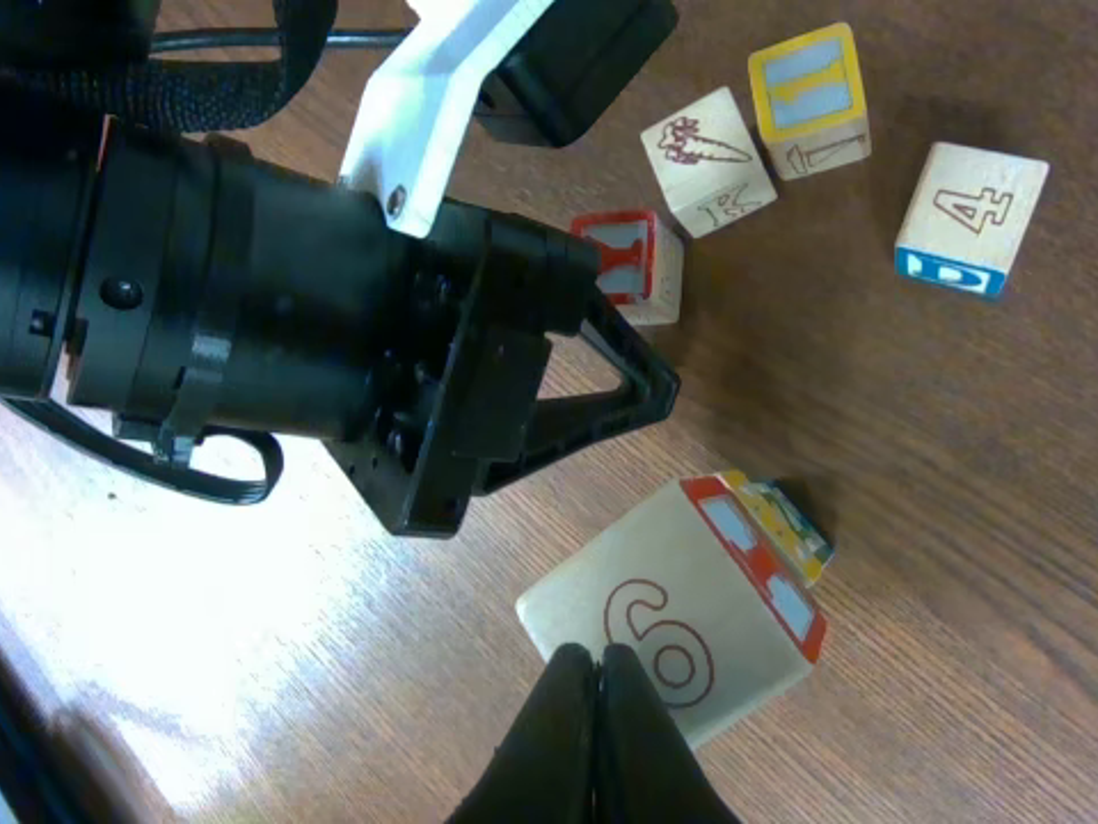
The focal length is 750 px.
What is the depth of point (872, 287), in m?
0.23
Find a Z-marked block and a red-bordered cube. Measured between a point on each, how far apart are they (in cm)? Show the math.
Z-marked block: at (808, 83), depth ~ 21.6 cm
Red-bordered cube: at (639, 278), depth ~ 23.1 cm
Offset across the image ~ 7.3 cm
Depth offset = 23.1 - 21.6 = 1.5 cm
Distance = sqrt(offset across the image**2 + depth offset**2) = sqrt(7.3**2 + 1.5**2) = 7.5 cm
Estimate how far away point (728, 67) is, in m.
0.26
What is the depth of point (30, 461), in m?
0.39
